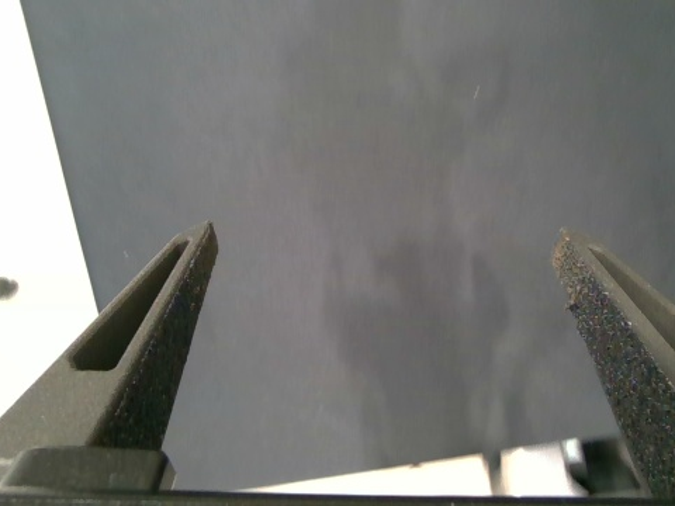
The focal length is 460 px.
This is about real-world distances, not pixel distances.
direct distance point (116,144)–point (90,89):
5 centimetres
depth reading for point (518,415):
32 centimetres
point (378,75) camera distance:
32 centimetres
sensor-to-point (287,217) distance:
34 centimetres
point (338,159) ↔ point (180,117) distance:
13 centimetres
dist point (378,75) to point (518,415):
26 centimetres
